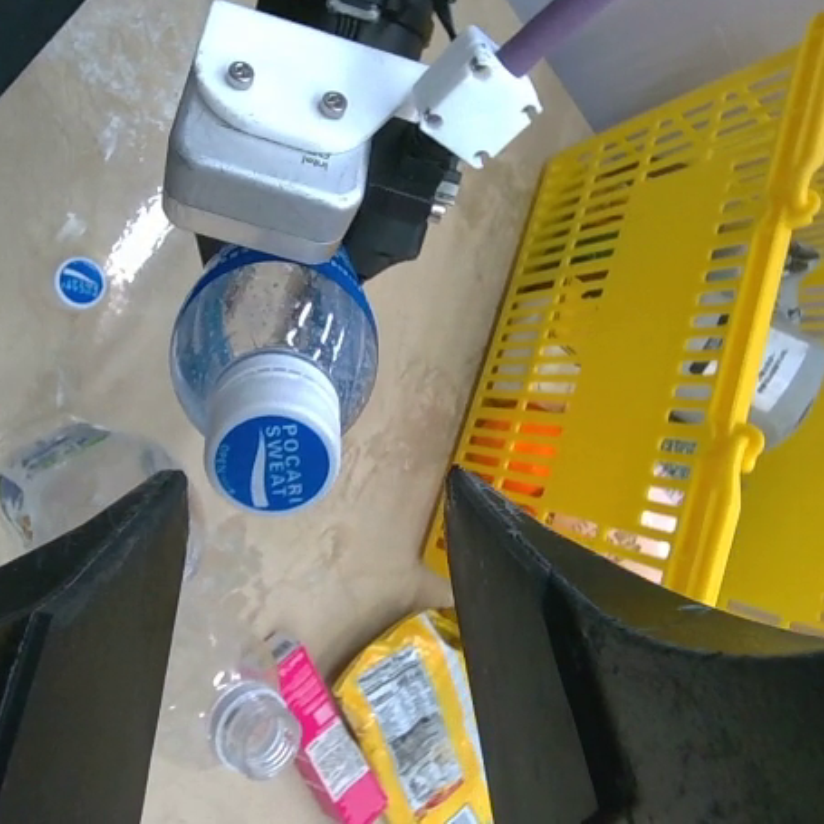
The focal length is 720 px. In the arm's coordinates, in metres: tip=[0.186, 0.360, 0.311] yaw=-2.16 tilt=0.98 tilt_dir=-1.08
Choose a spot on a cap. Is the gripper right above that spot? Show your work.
Cap: pixel (276, 412)
Spot straight below the gripper: (303, 483)
Offset right in the image ≈ -0.008 m
Offset up in the image ≈ 0.015 m
Image right, in the arm's axes = (cos(yaw), sin(yaw)) = (cos(-2.16), sin(-2.16)) = (-0.556, -0.831)
Image up, in the arm's axes = (-sin(yaw), cos(yaw)) = (0.831, -0.556)
Move = offset right × image right + offset up × image up = -0.008 × (-0.556, -0.831) + 0.015 × (0.831, -0.556) = (0.017, -0.002) m
Goal = tip + move = (0.186, 0.360) + (0.017, -0.002) = (0.203, 0.358) m
Distance to move = √(0.017² + (-0.002)²) = 0.017 m
Lined up (within 0.02 m)? 0.017 < 0.02, so yes
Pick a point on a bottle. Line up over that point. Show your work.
Bottle: pixel (276, 335)
Spot straight below the gripper: (303, 483)
Offset right in the image ≈ 0.006 m, ignoring height (the point only appears left of the landing spot because of the viewpoint)
Offset up in the image ≈ 0.032 m
Image right, in the arm's axes = (cos(yaw), sin(yaw)) = (cos(-2.16), sin(-2.16)) = (-0.556, -0.831)
Image up, in the arm's axes = (-sin(yaw), cos(yaw)) = (0.831, -0.556)
Move = offset right × image right + offset up × image up = 0.006 × (-0.556, -0.831) + 0.032 × (0.831, -0.556) = (0.023, -0.023) m
Goal = tip + move = (0.186, 0.360) + (0.023, -0.023) = (0.209, 0.337) m
Distance to move = √(0.023² + (-0.023)²) = 0.033 m
Lined up already (within 0.02 m)? 0.033 ≥ 0.02, so no
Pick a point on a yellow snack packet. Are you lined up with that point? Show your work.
Yellow snack packet: pixel (404, 696)
Spot straight below the gripper: (303, 483)
Offset right in the image ≈ 0.265 m
Offset up in the image ≈ -0.222 m
Image right, in the arm's axes = (cos(yaw), sin(yaw)) = (cos(-2.16), sin(-2.16)) = (-0.556, -0.831)
Image up, in the arm's axes = (-sin(yaw), cos(yaw)) = (0.831, -0.556)
Move = offset right × image right + offset up × image up = 0.265 × (-0.556, -0.831) + (-0.222) × (0.831, -0.556) = (-0.332, -0.097) m
Goal = tip + move = (0.186, 0.360) + (-0.332, -0.097) = (-0.146, 0.263) m
Distance to move = √((-0.332)² + (-0.097)²) = 0.346 m
Lined up (within 0.02 m)? 0.346 ≥ 0.02, so no
